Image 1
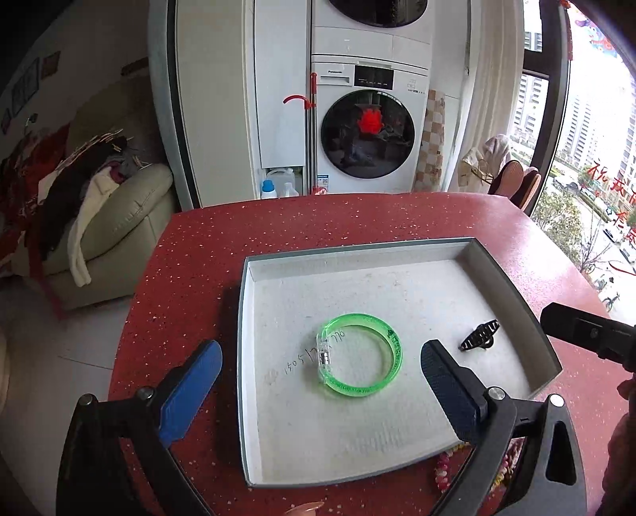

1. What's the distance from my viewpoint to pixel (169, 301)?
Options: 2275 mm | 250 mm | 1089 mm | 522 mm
250 mm
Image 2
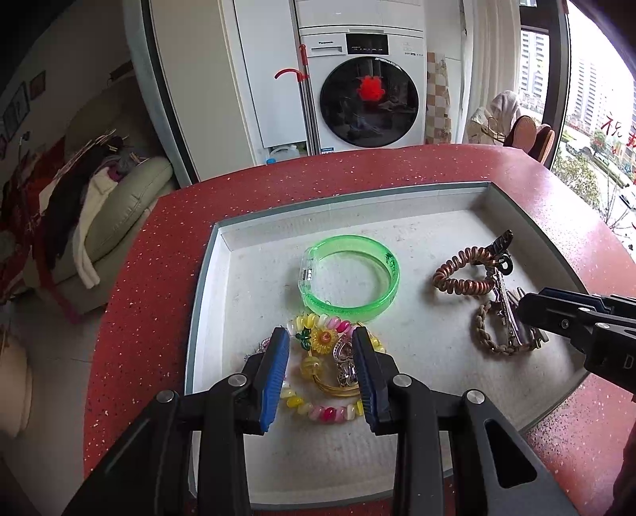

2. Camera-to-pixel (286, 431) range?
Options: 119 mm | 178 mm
119 mm
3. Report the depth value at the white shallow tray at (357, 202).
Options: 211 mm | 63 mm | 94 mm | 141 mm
211 mm
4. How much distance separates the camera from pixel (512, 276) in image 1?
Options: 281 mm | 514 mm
281 mm
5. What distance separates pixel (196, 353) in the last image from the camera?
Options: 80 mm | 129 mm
129 mm
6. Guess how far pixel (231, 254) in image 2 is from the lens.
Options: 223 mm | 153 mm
223 mm
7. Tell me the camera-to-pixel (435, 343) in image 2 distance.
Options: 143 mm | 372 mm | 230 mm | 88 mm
143 mm
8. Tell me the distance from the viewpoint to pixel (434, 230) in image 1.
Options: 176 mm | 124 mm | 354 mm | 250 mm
354 mm
